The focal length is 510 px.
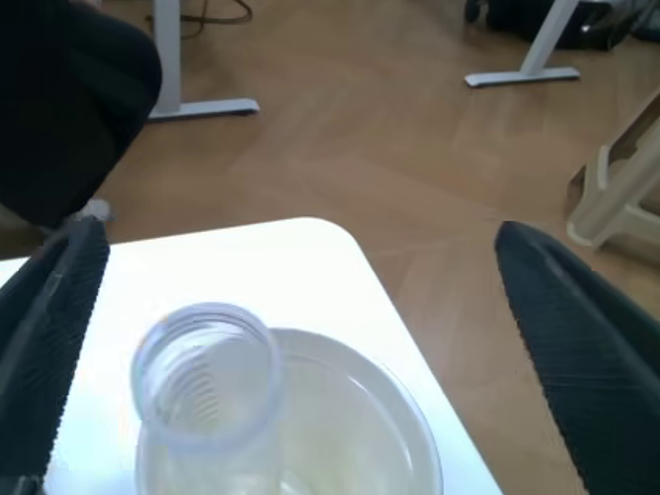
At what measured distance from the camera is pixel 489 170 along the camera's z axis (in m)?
1.680

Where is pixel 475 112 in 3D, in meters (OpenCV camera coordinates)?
(0.516, -0.484, 1.911)

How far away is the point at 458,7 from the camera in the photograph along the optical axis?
2578 millimetres

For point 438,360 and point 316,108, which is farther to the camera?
point 316,108

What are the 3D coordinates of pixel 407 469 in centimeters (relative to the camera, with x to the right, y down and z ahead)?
(2.0, 5.9, 13.7)

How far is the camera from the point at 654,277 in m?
1.452

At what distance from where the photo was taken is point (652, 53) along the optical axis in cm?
259.1

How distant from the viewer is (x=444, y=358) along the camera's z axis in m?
1.142

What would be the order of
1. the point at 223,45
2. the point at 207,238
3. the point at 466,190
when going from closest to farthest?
the point at 207,238 → the point at 466,190 → the point at 223,45

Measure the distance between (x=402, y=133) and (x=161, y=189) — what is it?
32.82 inches

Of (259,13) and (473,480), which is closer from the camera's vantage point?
(473,480)

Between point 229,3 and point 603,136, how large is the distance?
1577mm

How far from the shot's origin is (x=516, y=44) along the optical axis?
7.866 ft

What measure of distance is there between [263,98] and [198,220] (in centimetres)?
62.7

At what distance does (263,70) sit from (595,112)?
127.5cm

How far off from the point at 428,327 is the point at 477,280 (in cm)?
22.1

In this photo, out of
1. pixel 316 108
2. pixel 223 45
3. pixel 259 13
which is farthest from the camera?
pixel 259 13

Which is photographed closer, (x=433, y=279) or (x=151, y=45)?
(x=151, y=45)

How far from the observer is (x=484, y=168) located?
5.518 ft

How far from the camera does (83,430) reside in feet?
0.663

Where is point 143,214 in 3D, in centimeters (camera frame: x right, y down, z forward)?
(-48.0, -8.7, 125.8)

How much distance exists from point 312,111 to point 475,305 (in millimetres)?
859

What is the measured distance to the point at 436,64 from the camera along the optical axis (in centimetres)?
211.9
